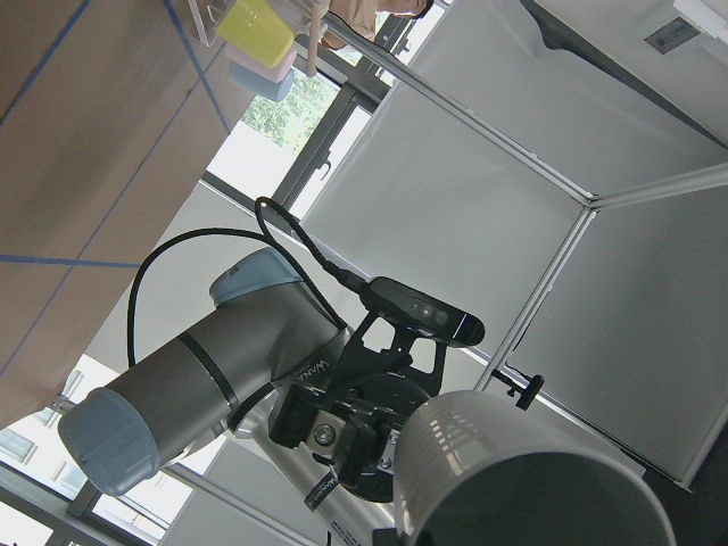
Q: How far from the camera would you say the surface at x=375, y=195 is?
[a] 2.7 metres [b] 4.1 metres
A: a
Q: Find the depth of the surface at x=394, y=238.
[a] 5.3 metres [b] 2.7 metres
A: b
Q: How far from the surface at x=394, y=238 is the surface at x=50, y=300?
[a] 1.9 metres [b] 10.0 metres [c] 5.8 metres [d] 3.3 metres
A: a
Q: Distance of the surface at x=627, y=98 from the lens?
[a] 6.3 metres [b] 2.9 metres
A: b
Q: Compute the depth of the surface at x=23, y=217 in camera coordinates.
[a] 0.7 metres [b] 0.3 metres [c] 2.6 metres [d] 1.3 metres
A: a
Q: i need the depth for the surface at x=50, y=300
[a] 0.9 metres [b] 3.7 metres [c] 1.8 metres
A: a
